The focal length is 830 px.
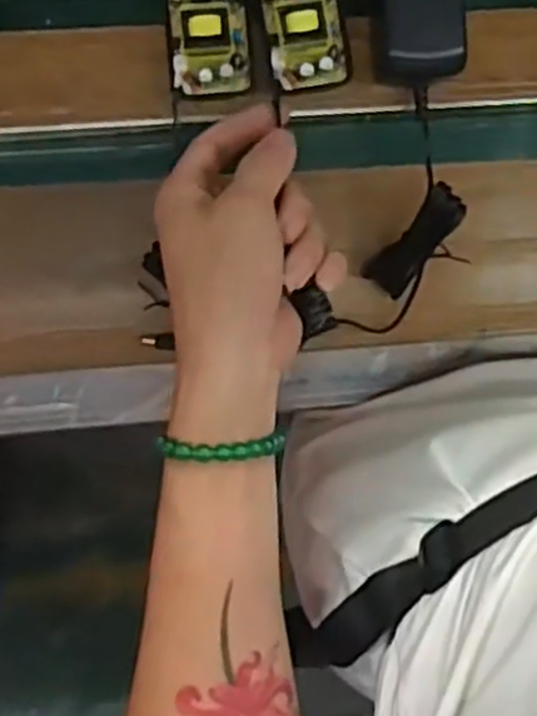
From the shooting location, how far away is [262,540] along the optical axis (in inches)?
14.34

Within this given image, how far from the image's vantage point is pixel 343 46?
40.0cm

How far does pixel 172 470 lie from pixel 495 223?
10.99 inches

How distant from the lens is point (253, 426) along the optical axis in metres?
0.349

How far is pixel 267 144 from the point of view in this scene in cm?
37.8

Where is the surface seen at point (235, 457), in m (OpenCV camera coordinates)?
(-0.013, 0.039, 0.343)

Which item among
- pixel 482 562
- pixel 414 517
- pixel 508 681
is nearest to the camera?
pixel 508 681

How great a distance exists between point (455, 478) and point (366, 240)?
17.3 centimetres

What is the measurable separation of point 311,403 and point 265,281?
154 mm

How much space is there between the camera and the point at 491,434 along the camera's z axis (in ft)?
1.266

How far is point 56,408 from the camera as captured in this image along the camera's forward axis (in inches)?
18.91

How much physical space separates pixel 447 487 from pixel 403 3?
22.9cm

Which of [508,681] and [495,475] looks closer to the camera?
[508,681]

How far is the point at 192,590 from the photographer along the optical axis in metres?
0.347

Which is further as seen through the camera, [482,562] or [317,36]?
[317,36]

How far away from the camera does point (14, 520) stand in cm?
121.5

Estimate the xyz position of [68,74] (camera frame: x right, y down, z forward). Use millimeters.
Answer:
(-101, -143, 407)

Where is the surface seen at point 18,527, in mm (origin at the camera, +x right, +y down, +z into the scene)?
(-356, 237, 1228)

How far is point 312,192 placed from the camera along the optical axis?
467 mm

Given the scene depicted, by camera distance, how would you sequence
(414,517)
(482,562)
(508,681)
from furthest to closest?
(414,517), (482,562), (508,681)

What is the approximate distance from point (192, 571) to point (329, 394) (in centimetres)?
16.9

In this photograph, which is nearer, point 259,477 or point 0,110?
point 259,477

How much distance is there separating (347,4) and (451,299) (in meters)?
0.187
